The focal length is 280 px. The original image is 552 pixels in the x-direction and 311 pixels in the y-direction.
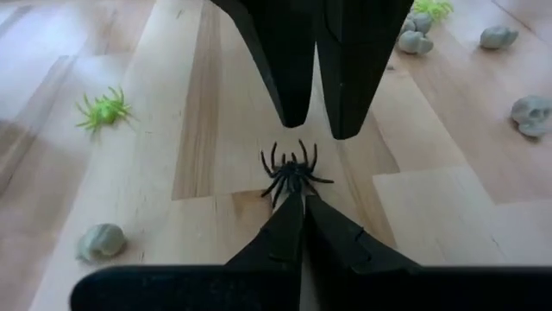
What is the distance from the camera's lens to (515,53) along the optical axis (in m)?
0.17

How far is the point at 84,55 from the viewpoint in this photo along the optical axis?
0.20 meters

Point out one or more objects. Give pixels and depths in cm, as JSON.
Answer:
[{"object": "black spider", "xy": [291, 171], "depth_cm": 12.3}]

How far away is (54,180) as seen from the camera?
0.426 ft

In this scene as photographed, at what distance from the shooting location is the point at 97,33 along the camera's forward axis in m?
0.22

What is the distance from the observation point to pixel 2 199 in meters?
0.12

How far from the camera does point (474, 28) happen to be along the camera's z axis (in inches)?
7.40

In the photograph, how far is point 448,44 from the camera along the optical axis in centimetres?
17.9

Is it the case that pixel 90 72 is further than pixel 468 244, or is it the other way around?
pixel 90 72

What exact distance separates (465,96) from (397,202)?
0.08 meters

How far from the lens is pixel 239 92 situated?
0.16 meters

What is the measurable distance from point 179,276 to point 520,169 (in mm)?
142

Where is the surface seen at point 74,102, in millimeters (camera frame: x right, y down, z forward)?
(-122, -33, 166)

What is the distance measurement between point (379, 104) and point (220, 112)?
0.09 m

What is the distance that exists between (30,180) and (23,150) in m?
0.02

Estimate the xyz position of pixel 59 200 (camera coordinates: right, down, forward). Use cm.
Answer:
(-9.7, 1.9, 12.3)

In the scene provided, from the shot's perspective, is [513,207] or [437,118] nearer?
[513,207]

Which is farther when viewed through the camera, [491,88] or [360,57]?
[491,88]
